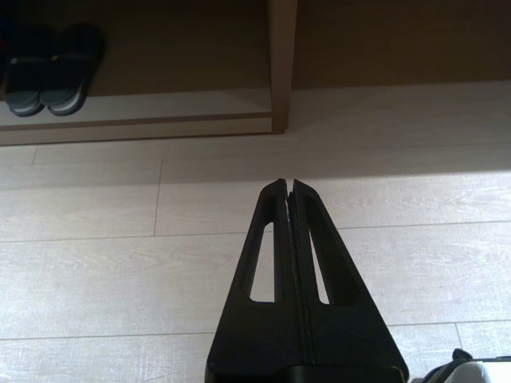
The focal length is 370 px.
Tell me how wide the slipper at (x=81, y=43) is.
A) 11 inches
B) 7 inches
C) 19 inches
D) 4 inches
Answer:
D) 4 inches
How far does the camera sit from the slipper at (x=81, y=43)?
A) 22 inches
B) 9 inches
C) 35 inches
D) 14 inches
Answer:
C) 35 inches
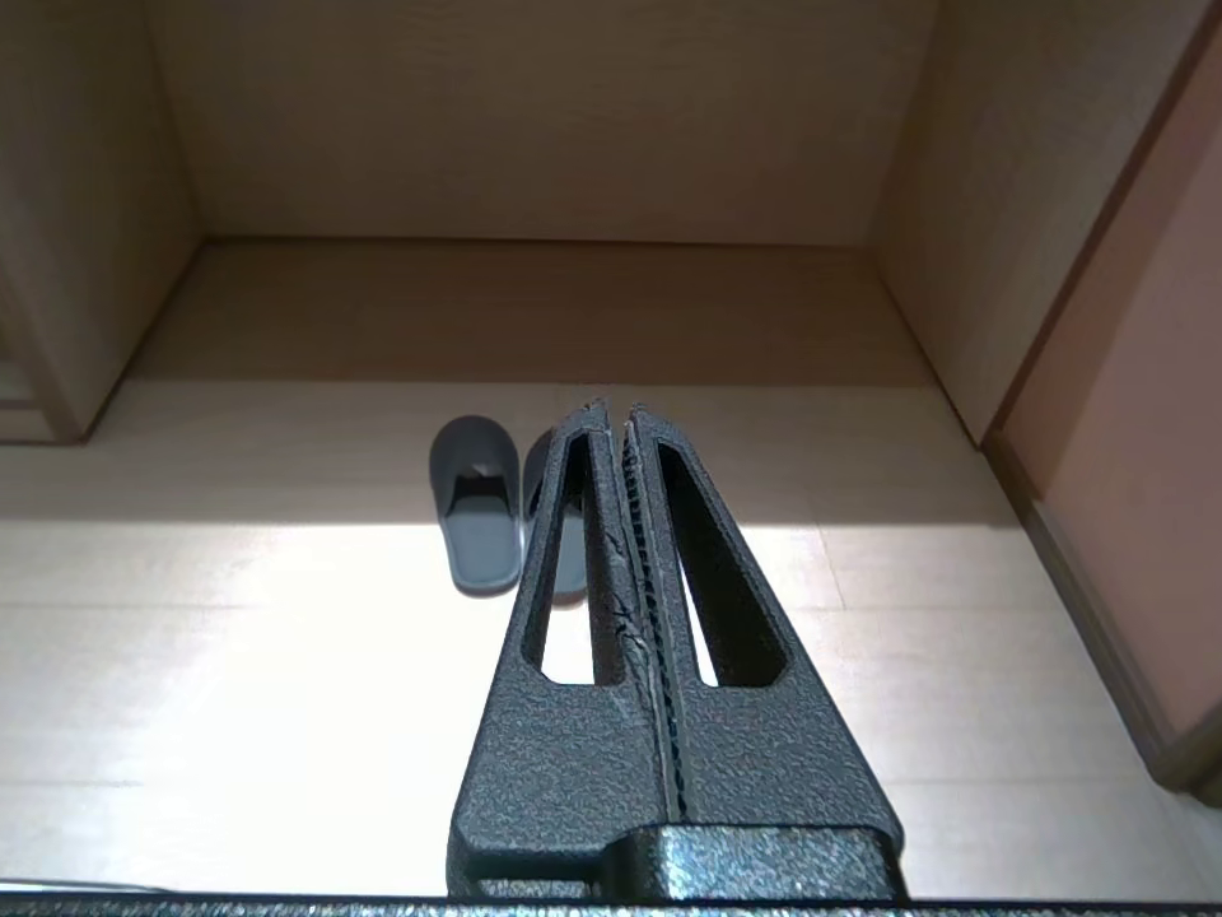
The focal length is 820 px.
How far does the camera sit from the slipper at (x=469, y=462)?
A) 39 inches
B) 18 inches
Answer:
A) 39 inches
